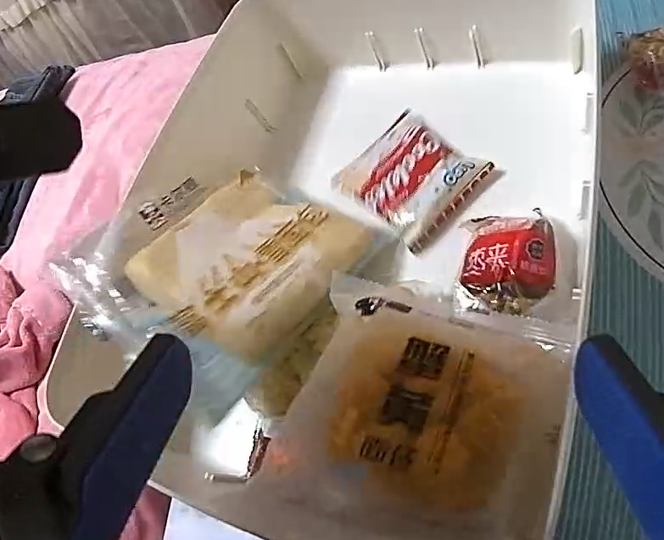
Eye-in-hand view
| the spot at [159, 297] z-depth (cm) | 25 |
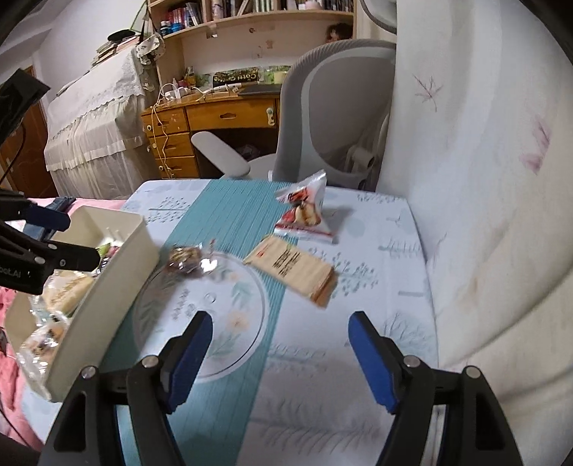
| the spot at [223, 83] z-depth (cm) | 113 |
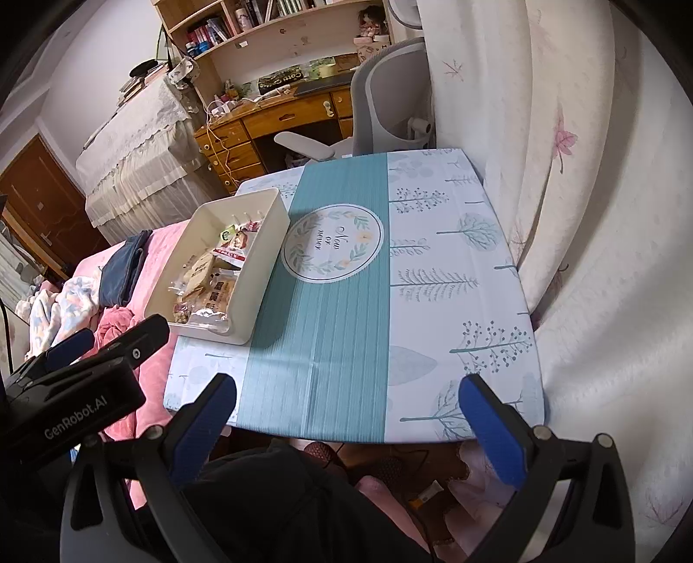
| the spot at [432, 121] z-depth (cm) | 70 |
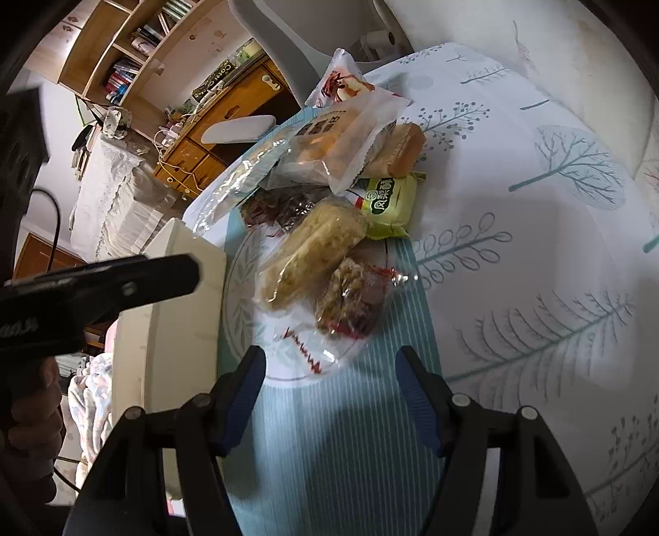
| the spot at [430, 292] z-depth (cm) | 16 |
